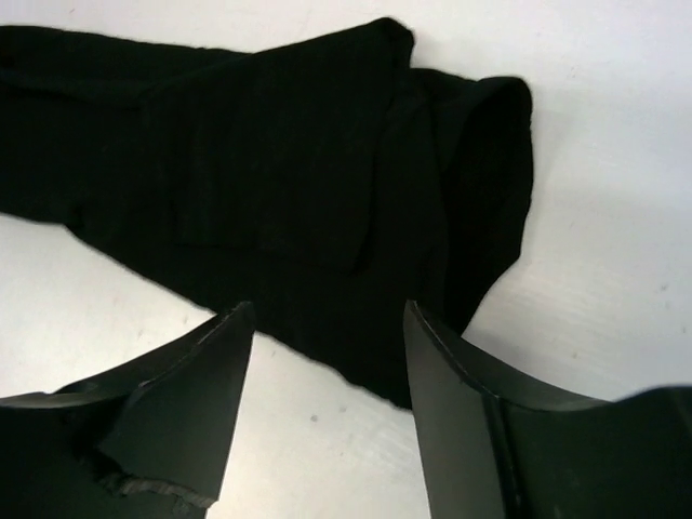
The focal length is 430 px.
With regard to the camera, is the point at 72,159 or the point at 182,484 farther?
the point at 72,159

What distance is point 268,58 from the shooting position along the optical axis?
277 millimetres

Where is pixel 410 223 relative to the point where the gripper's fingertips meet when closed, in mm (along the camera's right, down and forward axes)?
(41, -40, 79)

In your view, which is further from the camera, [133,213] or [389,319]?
[133,213]

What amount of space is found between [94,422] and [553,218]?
242mm

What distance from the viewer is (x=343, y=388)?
27.2 cm

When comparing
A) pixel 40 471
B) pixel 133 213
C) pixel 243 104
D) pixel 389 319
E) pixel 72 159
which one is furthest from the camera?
pixel 72 159

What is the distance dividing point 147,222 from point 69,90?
0.16 meters

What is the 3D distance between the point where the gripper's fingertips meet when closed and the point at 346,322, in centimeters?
10.3

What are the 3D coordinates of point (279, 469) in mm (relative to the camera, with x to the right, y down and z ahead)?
(-45, 136, 282)

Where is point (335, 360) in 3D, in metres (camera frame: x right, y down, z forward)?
(-0.007, 0.058, 0.259)

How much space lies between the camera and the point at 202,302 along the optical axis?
31.3 cm

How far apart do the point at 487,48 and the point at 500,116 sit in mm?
67

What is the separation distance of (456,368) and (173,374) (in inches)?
2.25

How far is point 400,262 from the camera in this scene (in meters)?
0.23

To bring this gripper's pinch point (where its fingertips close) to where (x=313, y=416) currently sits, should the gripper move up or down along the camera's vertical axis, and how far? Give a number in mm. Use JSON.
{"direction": "down", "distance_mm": 82}

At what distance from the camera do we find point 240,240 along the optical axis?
0.952 feet

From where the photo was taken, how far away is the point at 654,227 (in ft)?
0.72

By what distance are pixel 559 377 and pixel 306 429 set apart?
0.517ft

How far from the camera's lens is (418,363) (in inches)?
4.74

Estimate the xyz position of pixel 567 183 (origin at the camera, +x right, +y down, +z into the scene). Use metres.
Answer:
(0.125, -0.047, 0.239)

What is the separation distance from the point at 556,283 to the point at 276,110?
0.20 meters

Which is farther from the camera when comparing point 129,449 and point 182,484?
point 182,484

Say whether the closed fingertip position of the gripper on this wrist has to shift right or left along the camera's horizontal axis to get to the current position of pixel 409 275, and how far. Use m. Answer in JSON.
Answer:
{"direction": "right", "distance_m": 0.040}

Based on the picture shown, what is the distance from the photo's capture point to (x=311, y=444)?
0.28m

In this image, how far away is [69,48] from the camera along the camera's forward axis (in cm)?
39.8

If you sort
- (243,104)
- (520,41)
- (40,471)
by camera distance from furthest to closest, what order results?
(243,104) > (520,41) > (40,471)
